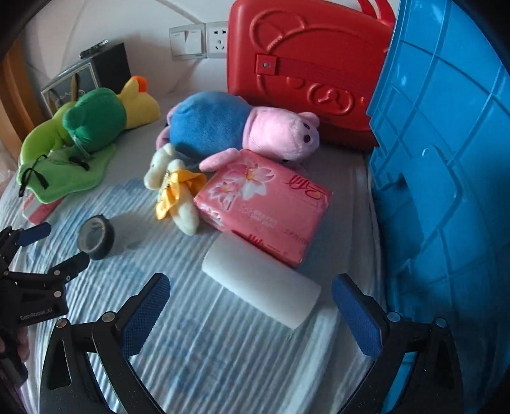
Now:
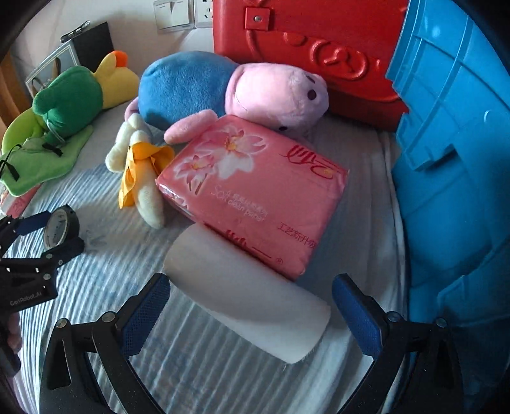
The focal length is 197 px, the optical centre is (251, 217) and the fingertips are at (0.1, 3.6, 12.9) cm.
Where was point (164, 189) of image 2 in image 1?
[202, 206]
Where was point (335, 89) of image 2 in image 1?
[327, 122]
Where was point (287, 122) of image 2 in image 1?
[288, 157]
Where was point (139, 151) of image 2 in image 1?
[180, 176]
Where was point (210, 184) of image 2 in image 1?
[237, 203]
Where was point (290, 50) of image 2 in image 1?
[292, 91]
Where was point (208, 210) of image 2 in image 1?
[237, 221]
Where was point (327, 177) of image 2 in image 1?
[316, 198]
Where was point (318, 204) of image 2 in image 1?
[310, 216]
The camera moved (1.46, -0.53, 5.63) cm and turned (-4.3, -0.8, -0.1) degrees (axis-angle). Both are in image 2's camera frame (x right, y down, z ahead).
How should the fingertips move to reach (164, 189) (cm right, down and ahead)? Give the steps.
Match in image 1: (202, 206)
Lens distortion: too large to triangulate
Depth ≈ 12.2 cm
Right of the camera ≈ -5.8 cm
Down from the camera ≈ -1.8 cm
Offset = (right, down, depth) − fingertips = (-5.8, -1.8, 12.2) − (0.1, 3.6, 12.9) = (-5.9, -5.4, -0.7) cm
Would the fingertips close on that exact spot? no
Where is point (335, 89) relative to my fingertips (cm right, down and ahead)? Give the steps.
Match in image 1: (327, 122)
Lens distortion: too large to triangulate
Depth ≈ 17.7 cm
Right of the camera ≈ 9.7 cm
Down from the camera ≈ -14.9 cm
Offset = (right, down, depth) − fingertips = (9.7, -14.9, 17.7) − (0.1, 3.6, 12.9) = (9.6, -18.5, 4.8) cm
Would the fingertips close on that exact spot? no
